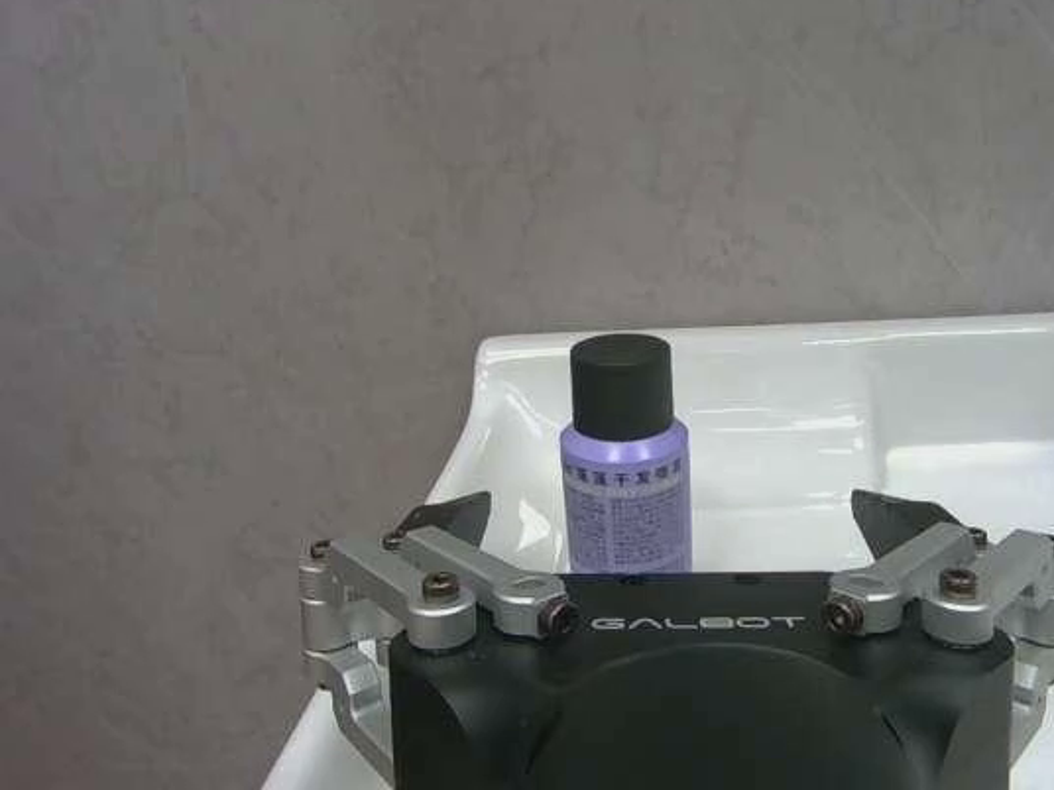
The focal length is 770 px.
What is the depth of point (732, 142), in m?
0.398
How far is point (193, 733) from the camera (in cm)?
53.7
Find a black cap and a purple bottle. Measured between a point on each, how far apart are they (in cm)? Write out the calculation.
Black cap: at (622, 372), depth ~ 23.5 cm
Purple bottle: at (622, 447), depth ~ 24.0 cm
Difference in the image plane ~ 2.4 cm
Depth difference = 24.0 - 23.5 = 0.5 cm
Straight-line distance = sqrt(difference in the image plane**2 + depth difference**2) = sqrt(2.4**2 + 0.5**2) = 2.5 cm
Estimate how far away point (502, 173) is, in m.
0.407
